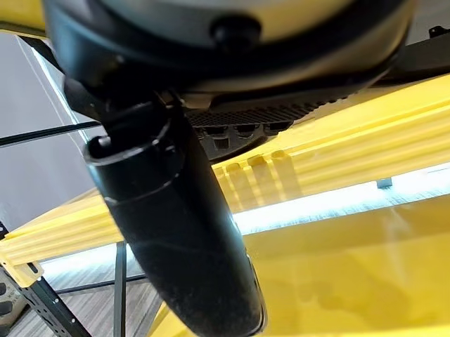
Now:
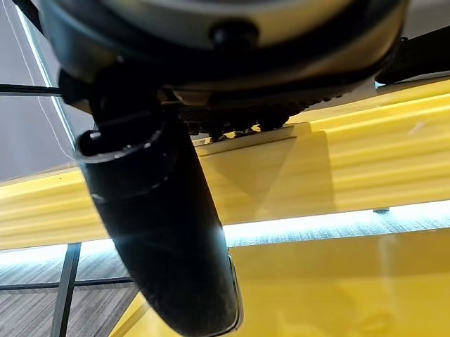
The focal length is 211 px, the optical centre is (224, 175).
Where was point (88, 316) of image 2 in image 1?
[134, 307]
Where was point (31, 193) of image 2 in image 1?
hidden
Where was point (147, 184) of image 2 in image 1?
on the gripper
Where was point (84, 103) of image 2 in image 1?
on the gripper
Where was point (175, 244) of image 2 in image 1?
on the gripper
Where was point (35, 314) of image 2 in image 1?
[88, 311]
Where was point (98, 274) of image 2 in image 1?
[137, 271]
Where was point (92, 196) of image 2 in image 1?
on the gripper
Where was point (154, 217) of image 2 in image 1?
on the gripper
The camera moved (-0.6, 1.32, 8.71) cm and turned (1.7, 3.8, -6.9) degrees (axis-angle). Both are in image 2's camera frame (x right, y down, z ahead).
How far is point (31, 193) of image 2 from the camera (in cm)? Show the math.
Match in image 1: hidden, so can't triangulate
Depth ≈ 15.4 cm
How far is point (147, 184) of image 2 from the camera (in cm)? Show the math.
Match in image 1: it moves with the camera, so can't triangulate
Depth ≈ 6.0 cm
